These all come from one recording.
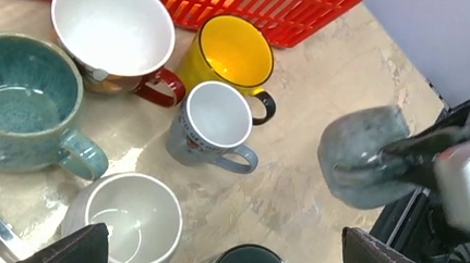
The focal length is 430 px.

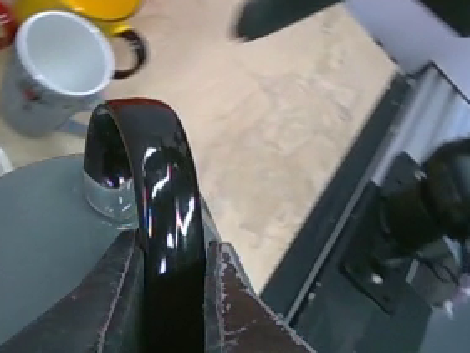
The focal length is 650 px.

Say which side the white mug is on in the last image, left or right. Left
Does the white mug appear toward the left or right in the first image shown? Left
